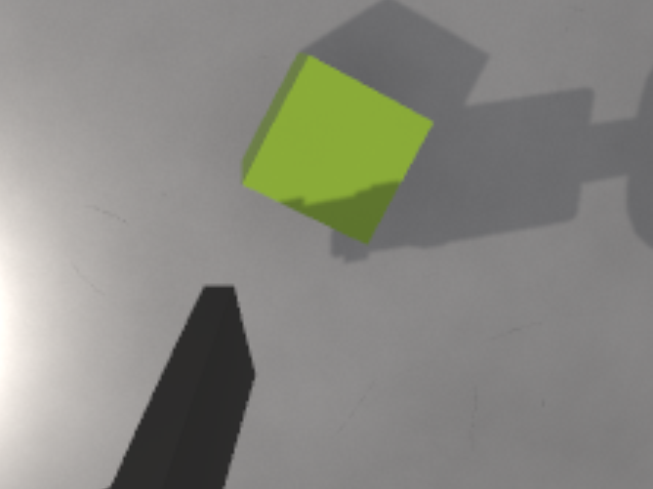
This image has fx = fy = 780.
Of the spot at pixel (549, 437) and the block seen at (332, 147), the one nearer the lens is the block seen at (332, 147).
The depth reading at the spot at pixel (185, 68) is 16.2 centimetres.
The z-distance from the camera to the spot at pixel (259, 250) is 17.5 centimetres.
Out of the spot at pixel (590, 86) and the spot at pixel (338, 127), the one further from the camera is the spot at pixel (590, 86).
